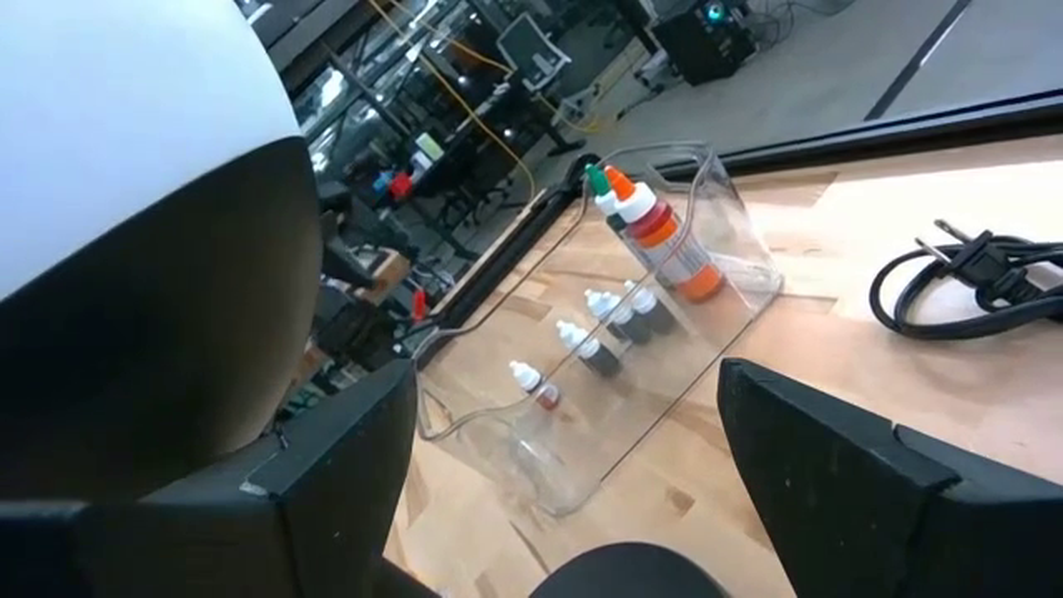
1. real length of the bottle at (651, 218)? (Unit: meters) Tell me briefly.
Along its longest axis, the bottle at (651, 218) measures 0.115 meters.
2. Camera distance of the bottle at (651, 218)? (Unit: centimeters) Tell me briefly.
The camera sees the bottle at (651, 218) at a depth of 37.4 centimeters.
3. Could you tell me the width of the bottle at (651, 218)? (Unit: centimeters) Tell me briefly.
The bottle at (651, 218) is roughly 3.1 centimeters across.
